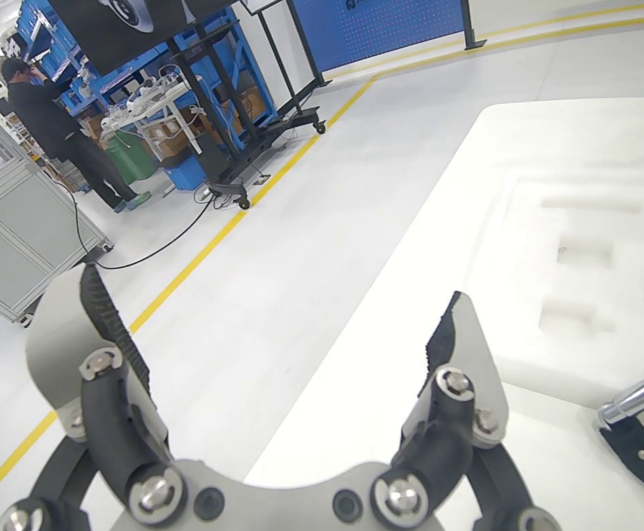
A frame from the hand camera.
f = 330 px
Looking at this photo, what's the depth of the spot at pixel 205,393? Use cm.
118.3 cm
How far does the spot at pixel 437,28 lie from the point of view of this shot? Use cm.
279.8 cm
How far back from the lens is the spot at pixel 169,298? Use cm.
173.8 cm
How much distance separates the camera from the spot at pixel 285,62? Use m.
3.325 m
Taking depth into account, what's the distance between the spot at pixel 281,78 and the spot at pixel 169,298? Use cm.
263.5 cm
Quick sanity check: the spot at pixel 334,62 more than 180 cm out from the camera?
yep
